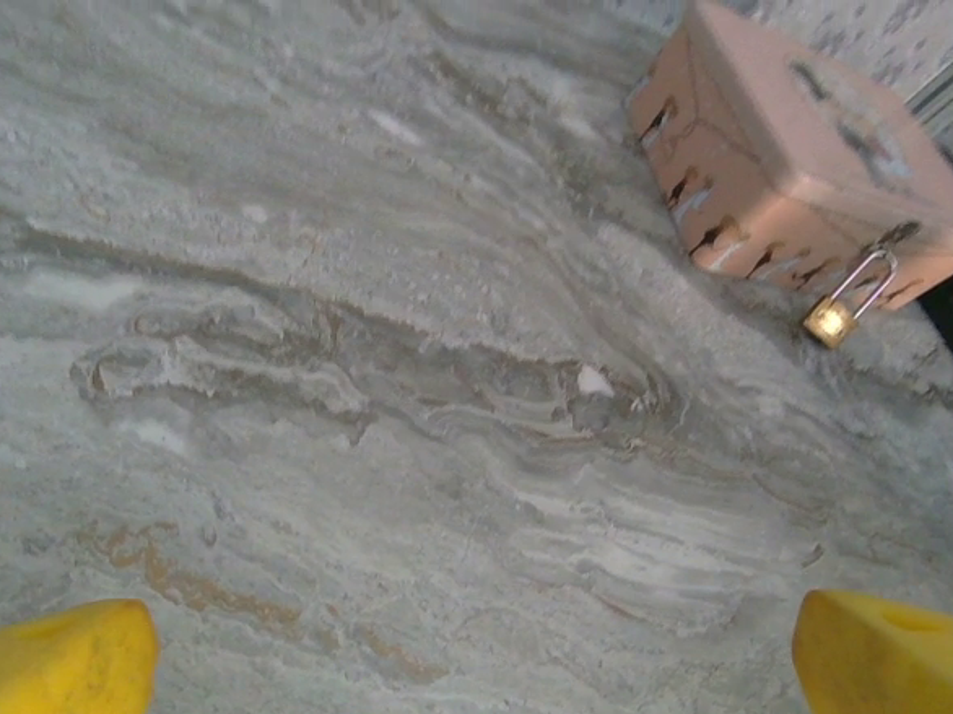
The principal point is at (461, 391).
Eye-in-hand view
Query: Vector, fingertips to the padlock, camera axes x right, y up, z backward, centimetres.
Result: (24.9, 8.2, -33.5)
